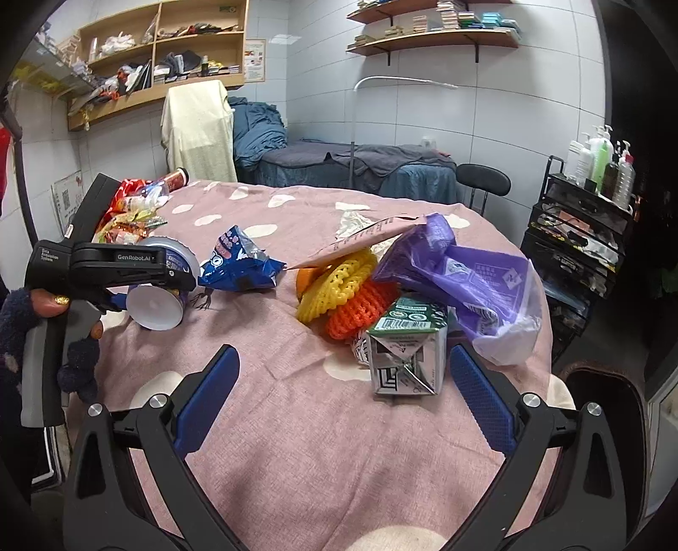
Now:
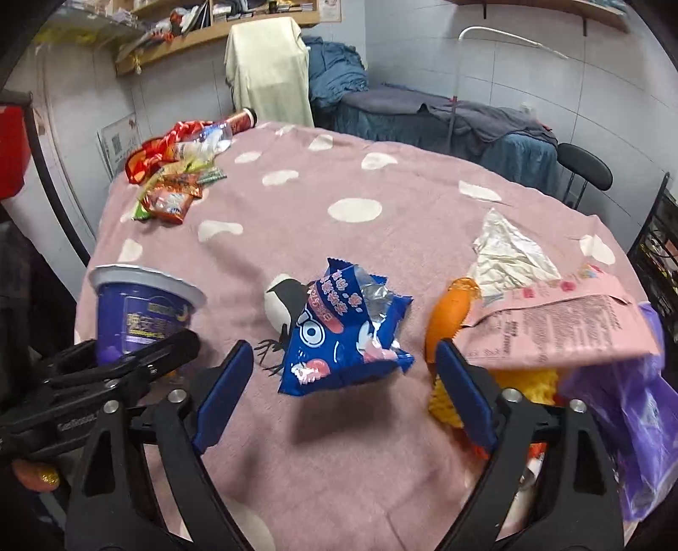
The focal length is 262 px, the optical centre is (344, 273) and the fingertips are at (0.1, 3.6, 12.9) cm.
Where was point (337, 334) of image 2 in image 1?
[228, 258]
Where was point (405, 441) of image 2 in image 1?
[275, 324]
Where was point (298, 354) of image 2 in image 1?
[209, 273]
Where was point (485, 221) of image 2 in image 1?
[342, 217]
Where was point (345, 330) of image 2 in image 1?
[231, 255]
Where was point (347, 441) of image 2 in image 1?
[240, 330]
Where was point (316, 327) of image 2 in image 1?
[218, 258]
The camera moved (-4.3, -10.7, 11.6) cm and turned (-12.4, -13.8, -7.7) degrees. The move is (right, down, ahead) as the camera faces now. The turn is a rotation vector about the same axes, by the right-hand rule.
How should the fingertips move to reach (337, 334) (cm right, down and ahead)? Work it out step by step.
In image 1: (228, 258)
Lens distortion: small
Corrected for the turn = (228, 258) rotated by (12.4, 13.8, 7.7) degrees = (301, 192)
Disparity in y = 192 − 334 = -142 px
Pixels from centre = 192 − 273 = -81 px
Depth = (focal length × move down − pixels from centre × move ahead) / disparity = (262 × (-10.7) − (-81) × 11.6) / (-142) = (-2803.4 − (-939.6)) / (-142) = -1863.8 / (-142) = 13.1 cm
Right of the camera = (x − centre x) × depth / focal length = (337 − 344) × 13.1 / 262 = -0.4 cm
Down from the camera = (y − centre y) × depth / focal length = (334 − 273) × 13.1 / 262 = 3.1 cm
From the fingertips = (right, down, depth) − fingertips = (-0.4, 3.1, 13.1) − (0.1, 3.6, 12.9) = (-0.5, -0.5, 0.2) cm
Between the fingers? yes
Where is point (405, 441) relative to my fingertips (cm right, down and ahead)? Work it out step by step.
In image 1: (275, 324)
Lens distortion: too large to triangulate
Depth ≈ 12.5 cm
Right of the camera ≈ 3.5 cm
Down from the camera ≈ 9.7 cm
From the fingertips = (right, down, depth) − fingertips = (3.5, 9.7, 12.5) − (0.1, 3.6, 12.9) = (3.4, 6.1, -0.4) cm
Between the fingers? no
